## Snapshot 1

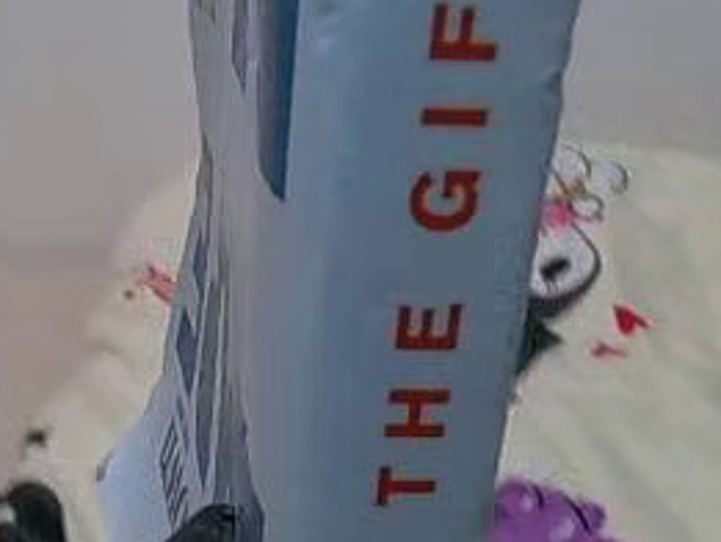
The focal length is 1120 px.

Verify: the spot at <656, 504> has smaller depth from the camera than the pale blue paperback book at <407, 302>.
no

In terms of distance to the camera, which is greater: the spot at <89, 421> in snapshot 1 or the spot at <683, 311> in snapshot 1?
the spot at <683, 311> in snapshot 1

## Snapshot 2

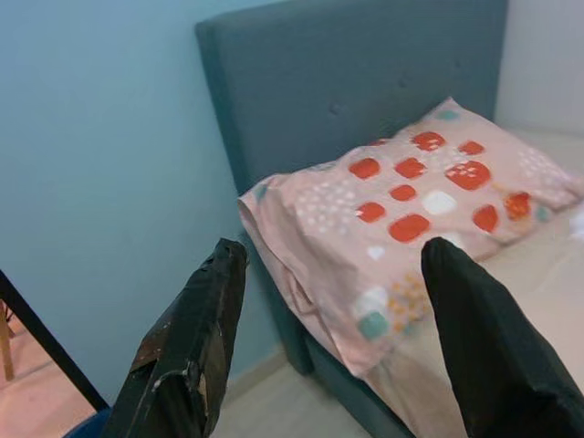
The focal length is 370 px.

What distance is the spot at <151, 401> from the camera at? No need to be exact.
6 centimeters

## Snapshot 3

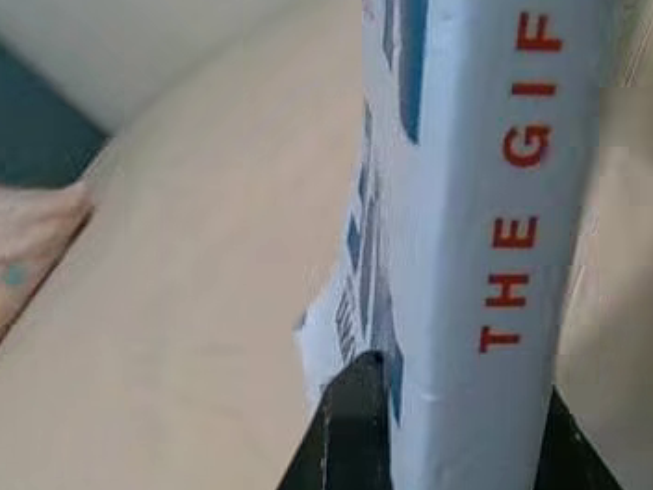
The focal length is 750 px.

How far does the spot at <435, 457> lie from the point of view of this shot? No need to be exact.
6 centimeters

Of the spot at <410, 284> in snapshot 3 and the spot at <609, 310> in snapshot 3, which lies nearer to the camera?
the spot at <410, 284> in snapshot 3

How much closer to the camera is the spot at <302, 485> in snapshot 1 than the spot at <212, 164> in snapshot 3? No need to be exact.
73 centimeters

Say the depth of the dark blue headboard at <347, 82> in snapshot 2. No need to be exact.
76 centimeters

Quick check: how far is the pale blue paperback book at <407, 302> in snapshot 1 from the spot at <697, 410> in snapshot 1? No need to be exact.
58 centimeters

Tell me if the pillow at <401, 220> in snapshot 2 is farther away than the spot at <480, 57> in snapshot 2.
no

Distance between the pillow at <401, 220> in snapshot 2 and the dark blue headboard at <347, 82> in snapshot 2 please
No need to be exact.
32 centimeters

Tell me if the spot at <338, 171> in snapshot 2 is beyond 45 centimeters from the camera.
yes

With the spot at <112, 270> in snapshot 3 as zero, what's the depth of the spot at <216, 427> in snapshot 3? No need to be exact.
-41 centimeters

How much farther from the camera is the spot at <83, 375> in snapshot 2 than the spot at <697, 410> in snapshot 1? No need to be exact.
15 centimeters

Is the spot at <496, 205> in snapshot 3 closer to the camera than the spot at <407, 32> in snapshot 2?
yes

